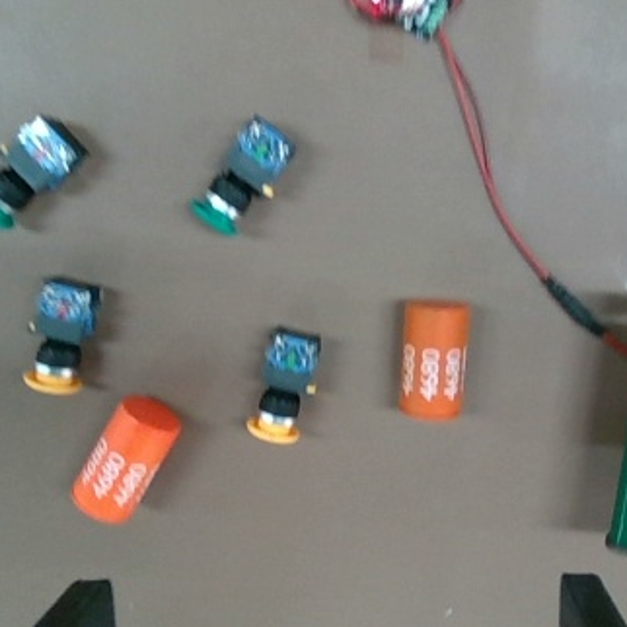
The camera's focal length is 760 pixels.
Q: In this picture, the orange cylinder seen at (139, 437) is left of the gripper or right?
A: That's left.
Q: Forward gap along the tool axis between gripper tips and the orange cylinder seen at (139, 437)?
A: About 35.2 centimetres, forward only.
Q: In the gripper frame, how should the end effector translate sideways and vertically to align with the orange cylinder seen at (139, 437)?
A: Move the gripper 16.3 centimetres left and 5.8 centimetres down.
